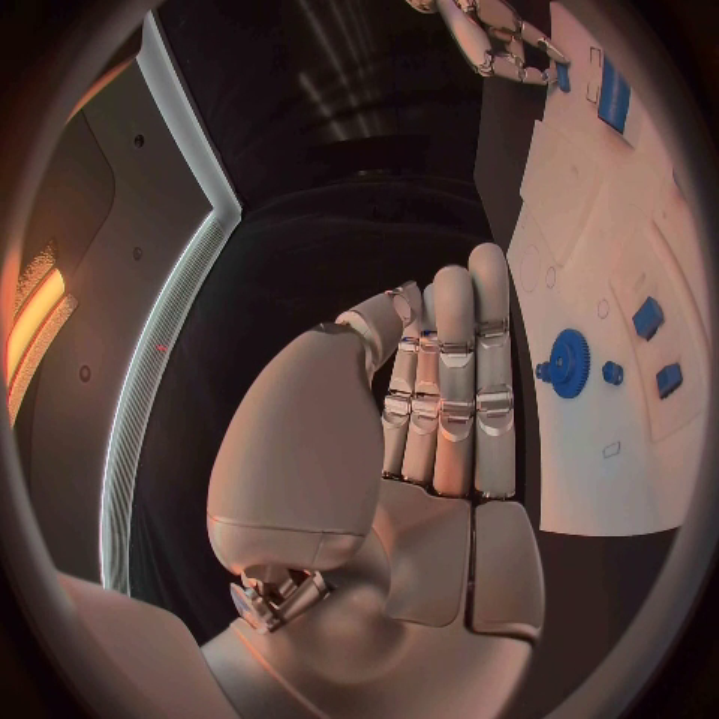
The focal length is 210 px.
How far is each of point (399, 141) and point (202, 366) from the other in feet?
4.770

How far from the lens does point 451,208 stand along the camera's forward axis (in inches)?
28.20

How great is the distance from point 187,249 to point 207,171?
624mm

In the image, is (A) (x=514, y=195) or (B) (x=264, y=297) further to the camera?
(B) (x=264, y=297)

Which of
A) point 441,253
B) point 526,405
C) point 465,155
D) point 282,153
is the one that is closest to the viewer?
point 526,405

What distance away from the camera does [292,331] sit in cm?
67.6

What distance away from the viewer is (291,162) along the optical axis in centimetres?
114.9

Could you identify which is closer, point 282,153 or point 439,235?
point 439,235

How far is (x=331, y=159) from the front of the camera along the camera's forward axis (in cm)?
110.1

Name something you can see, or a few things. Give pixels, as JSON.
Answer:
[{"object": "gear", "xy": [568, 361]}]

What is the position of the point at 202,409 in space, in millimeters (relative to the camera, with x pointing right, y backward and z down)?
(-655, -682, 162)

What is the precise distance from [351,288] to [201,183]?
5.094ft

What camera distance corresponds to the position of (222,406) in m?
0.659

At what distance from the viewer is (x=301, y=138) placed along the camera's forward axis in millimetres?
1044

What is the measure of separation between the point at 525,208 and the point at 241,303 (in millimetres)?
1025

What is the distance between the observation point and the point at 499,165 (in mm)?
335

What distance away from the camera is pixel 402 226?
2.385 ft

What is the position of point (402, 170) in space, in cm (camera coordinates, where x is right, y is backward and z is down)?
(24.7, -103.3, -93.7)
